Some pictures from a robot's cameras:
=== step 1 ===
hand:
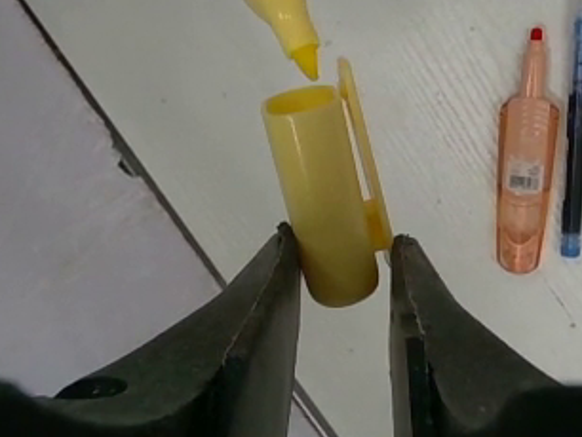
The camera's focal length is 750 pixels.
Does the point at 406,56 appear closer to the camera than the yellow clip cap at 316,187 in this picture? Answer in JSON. {"value": false}
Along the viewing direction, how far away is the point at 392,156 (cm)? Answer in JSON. {"value_cm": 37.0}
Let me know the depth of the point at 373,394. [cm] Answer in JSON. {"value_cm": 42.0}
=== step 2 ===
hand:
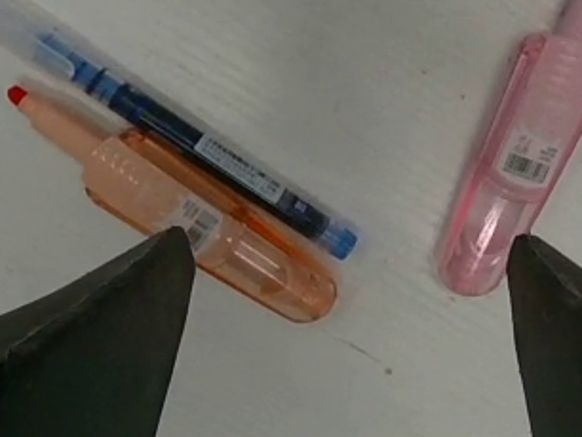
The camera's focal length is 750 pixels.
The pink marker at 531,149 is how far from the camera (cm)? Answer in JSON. {"value_cm": 20.9}
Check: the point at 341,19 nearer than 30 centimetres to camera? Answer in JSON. {"value": true}
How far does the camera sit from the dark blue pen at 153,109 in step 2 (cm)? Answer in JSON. {"value_cm": 22.9}
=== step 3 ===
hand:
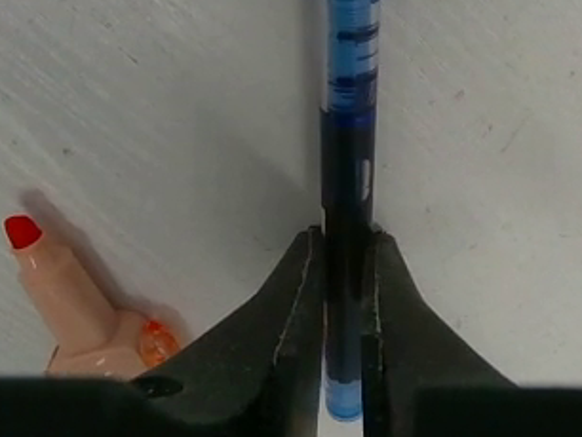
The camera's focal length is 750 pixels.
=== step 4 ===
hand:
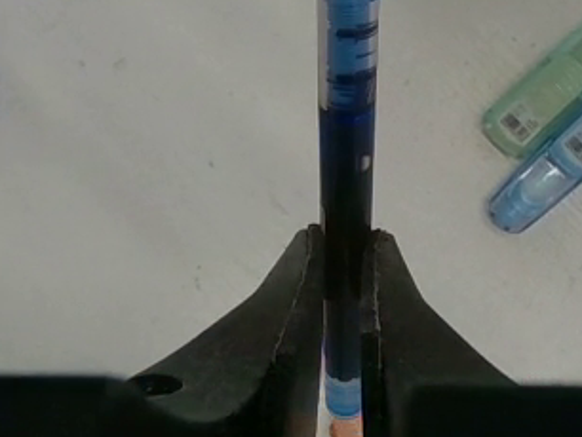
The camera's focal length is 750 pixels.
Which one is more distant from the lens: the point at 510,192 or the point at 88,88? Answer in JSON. {"value": "point at 88,88"}
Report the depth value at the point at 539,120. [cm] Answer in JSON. {"value_cm": 31.0}
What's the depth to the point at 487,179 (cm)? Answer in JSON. {"value_cm": 32.8}
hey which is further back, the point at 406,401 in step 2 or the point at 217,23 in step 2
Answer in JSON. {"value": "point at 406,401 in step 2"}
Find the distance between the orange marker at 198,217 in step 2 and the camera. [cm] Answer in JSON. {"value_cm": 23.4}
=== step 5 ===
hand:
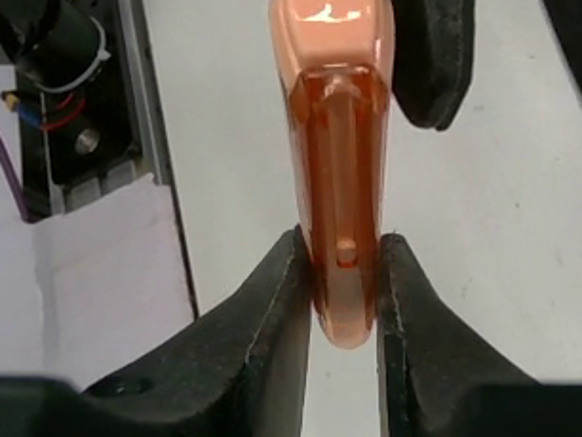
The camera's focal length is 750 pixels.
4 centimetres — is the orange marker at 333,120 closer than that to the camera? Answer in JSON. {"value": false}
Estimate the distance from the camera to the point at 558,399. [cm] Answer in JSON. {"value_cm": 3.3}
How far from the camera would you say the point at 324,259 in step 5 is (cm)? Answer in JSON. {"value_cm": 11.9}
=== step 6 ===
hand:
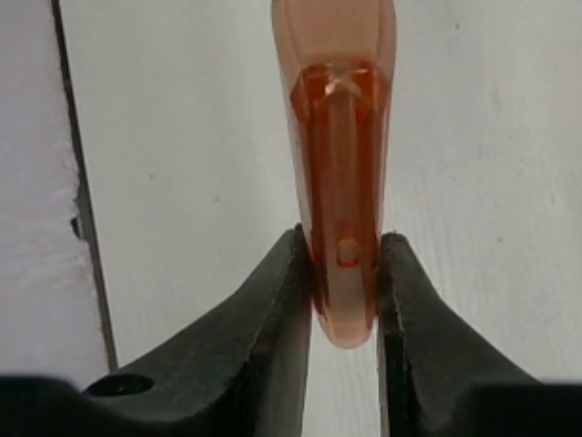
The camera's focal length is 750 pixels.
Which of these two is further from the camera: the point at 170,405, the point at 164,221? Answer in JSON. {"value": "point at 164,221"}
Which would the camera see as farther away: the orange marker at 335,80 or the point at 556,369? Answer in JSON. {"value": "point at 556,369"}
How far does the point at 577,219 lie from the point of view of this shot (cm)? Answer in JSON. {"value_cm": 30.2}
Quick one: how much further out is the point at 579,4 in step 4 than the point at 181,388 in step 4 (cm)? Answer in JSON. {"value_cm": 23.9}
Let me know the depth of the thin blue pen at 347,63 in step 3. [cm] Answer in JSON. {"value_cm": 12.0}
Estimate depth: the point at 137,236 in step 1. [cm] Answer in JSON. {"value_cm": 44.9}
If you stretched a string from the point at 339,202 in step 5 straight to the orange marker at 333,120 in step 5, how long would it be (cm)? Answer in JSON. {"value_cm": 1.8}
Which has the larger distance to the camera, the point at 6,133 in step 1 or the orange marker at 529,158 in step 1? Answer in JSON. {"value": "point at 6,133 in step 1"}
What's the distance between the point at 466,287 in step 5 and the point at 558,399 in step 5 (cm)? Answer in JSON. {"value_cm": 37.5}
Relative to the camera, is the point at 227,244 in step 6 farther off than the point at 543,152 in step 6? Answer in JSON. {"value": true}
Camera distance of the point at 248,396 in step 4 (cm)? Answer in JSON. {"value_cm": 7.3}
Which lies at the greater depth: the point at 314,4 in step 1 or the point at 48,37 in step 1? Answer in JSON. {"value": "point at 48,37 in step 1"}
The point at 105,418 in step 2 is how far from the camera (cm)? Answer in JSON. {"value_cm": 10.9}
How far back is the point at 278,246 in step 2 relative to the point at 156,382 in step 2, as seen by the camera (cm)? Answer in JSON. {"value_cm": 10.4}
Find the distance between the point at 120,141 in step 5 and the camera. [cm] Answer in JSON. {"value_cm": 53.5}
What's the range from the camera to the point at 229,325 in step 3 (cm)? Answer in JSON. {"value_cm": 9.8}
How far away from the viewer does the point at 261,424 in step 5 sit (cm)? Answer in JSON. {"value_cm": 8.2}
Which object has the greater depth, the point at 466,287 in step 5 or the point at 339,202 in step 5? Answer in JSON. {"value": "point at 466,287 in step 5"}
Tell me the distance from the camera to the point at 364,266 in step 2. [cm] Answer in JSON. {"value_cm": 24.5}
